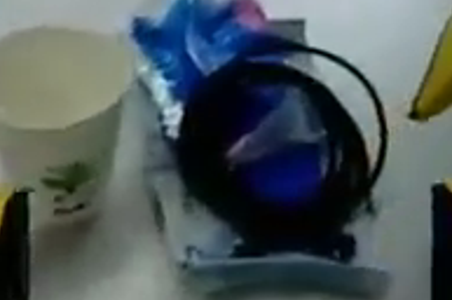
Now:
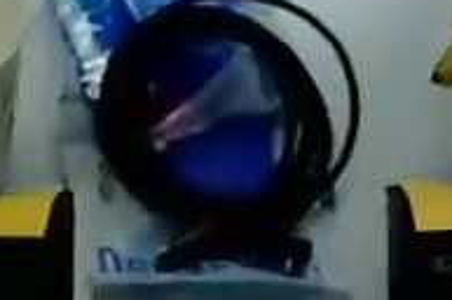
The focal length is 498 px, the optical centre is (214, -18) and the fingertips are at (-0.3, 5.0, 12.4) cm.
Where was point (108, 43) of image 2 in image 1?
[181, 95]
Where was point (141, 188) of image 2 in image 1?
[215, 202]
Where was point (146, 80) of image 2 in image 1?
[216, 118]
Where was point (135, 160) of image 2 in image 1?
[208, 181]
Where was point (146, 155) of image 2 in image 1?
[220, 176]
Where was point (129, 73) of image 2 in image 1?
[201, 115]
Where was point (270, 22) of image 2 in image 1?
[313, 70]
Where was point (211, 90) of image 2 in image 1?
[269, 124]
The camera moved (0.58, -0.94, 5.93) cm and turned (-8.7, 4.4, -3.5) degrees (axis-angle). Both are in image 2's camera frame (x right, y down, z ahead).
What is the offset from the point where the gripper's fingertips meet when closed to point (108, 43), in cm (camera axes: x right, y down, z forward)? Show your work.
Same point in image 1: (181, 95)
Lens distortion: small
Without the rotation = (181, 95) rotated by (8.7, -4.4, 3.5) degrees = (139, 15)
Parallax in x = 139 - 108 = 31 px
Pixels from centre = 139 - 214 = -75 px
Depth = (focal length · move right - pixels from centre · move ahead) / parallax = (498 · 0.58 - (-75) · 5.93) / 31 = (288.84 - (-444.75)) / 31 = 733.59 / 31 = 23.7 cm
Right of the camera = (x - centre x) · depth / focal length = (108 - 214) · 23.7 / 498 = -5.0 cm
Down from the camera = (y - centre y) · depth / focal length = (43 - (-18)) · 23.7 / 498 = 2.9 cm
From the fingertips = (right, down, depth) - fingertips = (-5.0, 2.9, 23.7) - (-0.3, 5.0, 12.4) = (-4.7, -2.1, 11.3) cm
Between the fingers? no
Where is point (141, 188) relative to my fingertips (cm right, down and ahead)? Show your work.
Same point in image 1: (215, 202)
Lens distortion: significant, but it mostly cancels in the depth
Without the rotation = (215, 202) rotated by (8.7, -4.4, 3.5) degrees = (167, 116)
Parallax in y = 116 - 188 = -72 px
Pixels from centre = 116 - (-18) = 134 px
Depth = (focal length · move down - pixels from centre · move ahead) / parallax = (498 · (-0.94) - 134 · 5.93) / (-72) = (-468.12 - 794.62) / (-72) = -1262.74 / (-72) = 17.5 cm
Right of the camera ≈ -2.7 cm
Down from the camera ≈ 7.8 cm
From the fingertips = (right, down, depth) - fingertips = (-2.7, 7.8, 17.5) - (-0.3, 5.0, 12.4) = (-2.4, 2.8, 5.1) cm
Between the fingers? no
